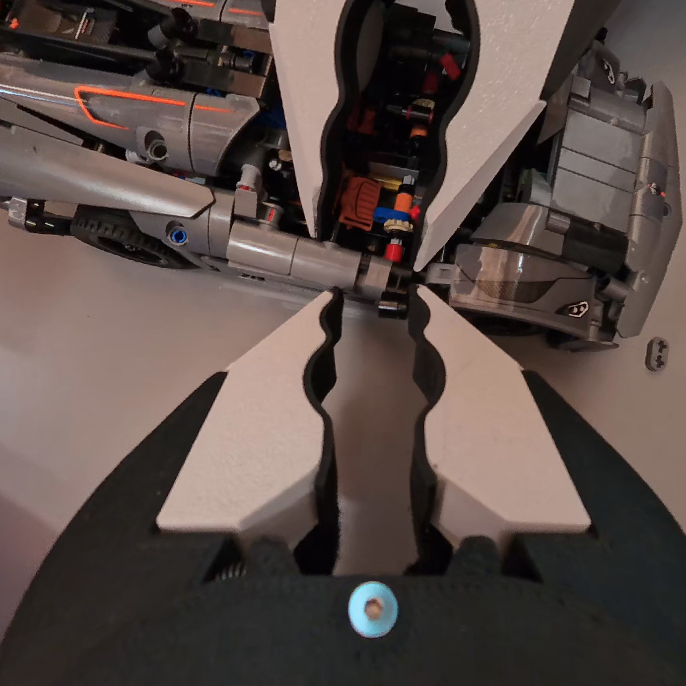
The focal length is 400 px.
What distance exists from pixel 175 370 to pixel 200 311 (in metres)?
0.030

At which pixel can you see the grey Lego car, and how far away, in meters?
(106, 165), 0.143 meters

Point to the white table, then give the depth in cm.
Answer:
(54, 371), 19.9 cm

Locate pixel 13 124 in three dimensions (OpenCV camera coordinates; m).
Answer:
(-0.111, -0.074, 0.144)

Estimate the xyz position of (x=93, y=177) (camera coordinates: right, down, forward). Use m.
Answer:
(-0.084, -0.057, 0.143)

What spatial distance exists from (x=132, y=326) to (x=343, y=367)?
0.103 meters

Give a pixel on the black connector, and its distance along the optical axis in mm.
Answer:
[392, 294], 142 mm

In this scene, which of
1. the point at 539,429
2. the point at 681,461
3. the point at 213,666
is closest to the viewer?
the point at 213,666

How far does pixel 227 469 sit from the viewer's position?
0.074 meters

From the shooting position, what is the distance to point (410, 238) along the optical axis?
159 millimetres

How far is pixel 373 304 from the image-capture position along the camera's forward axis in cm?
18.5

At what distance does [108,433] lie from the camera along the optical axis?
0.193m

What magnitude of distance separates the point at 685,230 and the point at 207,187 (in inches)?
8.64

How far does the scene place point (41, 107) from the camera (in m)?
0.142

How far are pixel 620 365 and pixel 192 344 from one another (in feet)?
0.657

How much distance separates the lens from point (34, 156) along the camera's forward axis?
14.2 cm

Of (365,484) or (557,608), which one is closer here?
(557,608)

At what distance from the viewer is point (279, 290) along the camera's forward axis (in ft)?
0.641

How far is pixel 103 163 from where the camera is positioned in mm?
143
